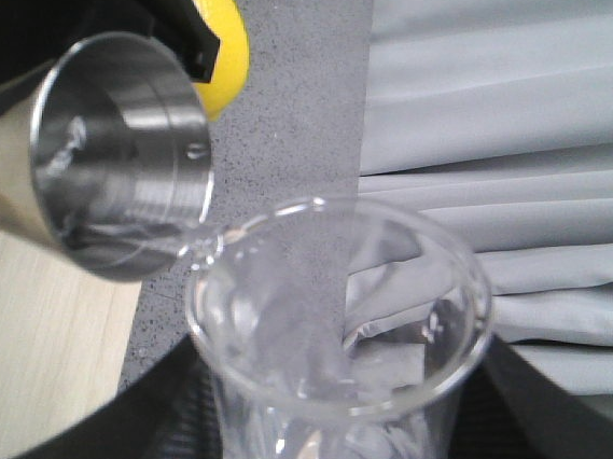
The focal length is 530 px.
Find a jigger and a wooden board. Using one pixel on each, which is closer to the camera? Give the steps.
Jigger: pixel (103, 172), depth ~ 11.3 cm
Wooden board: pixel (63, 320), depth ~ 22.5 cm
Compare the depths: 11.3 < 22.5
Closer to the camera: jigger
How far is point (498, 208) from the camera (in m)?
0.53
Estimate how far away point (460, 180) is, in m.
0.59
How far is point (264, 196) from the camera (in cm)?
41.9
